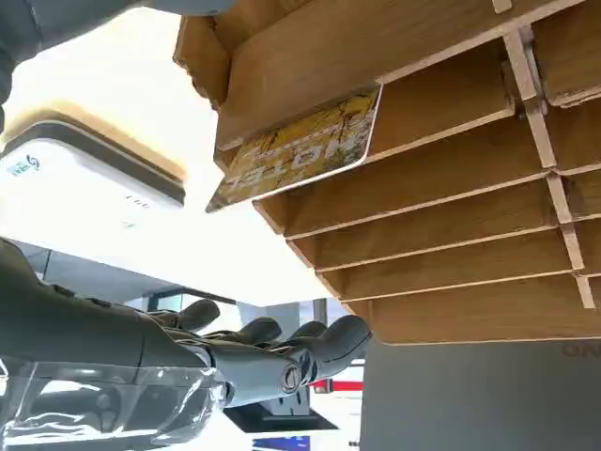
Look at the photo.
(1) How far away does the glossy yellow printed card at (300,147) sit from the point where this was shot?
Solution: About 11.8 centimeters from the camera.
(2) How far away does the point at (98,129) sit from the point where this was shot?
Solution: About 27.3 centimeters from the camera.
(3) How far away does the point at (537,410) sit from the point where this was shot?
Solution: About 27.2 centimeters from the camera.
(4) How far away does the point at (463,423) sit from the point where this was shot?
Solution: About 29.0 centimeters from the camera.
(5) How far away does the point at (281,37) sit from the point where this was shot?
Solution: About 15.3 centimeters from the camera.
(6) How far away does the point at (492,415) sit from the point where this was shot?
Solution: About 28.3 centimeters from the camera.
